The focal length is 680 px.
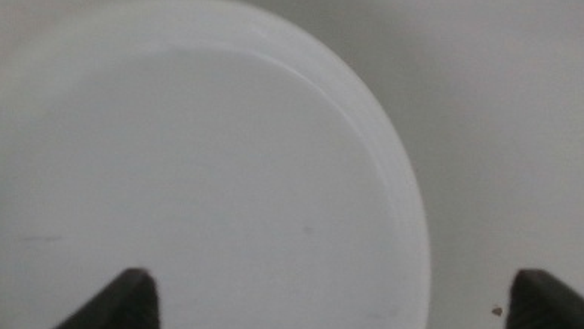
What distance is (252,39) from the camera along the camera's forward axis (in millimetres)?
243

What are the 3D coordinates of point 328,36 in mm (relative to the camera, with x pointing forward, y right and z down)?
(244, 13, -46)

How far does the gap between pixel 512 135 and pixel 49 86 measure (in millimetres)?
176

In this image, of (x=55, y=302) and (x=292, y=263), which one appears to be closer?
(x=292, y=263)

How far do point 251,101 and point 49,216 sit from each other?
0.091 meters

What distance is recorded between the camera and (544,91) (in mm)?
222

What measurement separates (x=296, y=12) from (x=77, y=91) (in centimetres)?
9.2

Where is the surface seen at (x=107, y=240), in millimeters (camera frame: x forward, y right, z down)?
(255, -69, 28)

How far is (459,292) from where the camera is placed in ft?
0.729

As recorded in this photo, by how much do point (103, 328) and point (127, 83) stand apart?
0.179 m

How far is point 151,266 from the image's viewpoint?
24.9cm

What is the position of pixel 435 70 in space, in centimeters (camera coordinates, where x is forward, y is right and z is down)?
(23.2, 4.9, -3.2)

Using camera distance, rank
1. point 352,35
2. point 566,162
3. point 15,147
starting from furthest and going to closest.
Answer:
point 15,147 → point 352,35 → point 566,162

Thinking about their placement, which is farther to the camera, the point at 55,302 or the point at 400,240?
the point at 55,302

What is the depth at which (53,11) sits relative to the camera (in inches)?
10.91

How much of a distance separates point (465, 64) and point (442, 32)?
14 millimetres

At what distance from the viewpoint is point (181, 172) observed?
25.0 cm

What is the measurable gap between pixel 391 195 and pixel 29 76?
0.493 ft

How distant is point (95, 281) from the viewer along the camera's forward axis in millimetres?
254

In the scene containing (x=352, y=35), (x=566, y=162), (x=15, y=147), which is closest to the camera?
(x=566, y=162)

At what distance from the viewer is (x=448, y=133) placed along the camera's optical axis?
229 millimetres

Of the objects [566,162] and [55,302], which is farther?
[55,302]

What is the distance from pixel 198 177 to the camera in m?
0.248
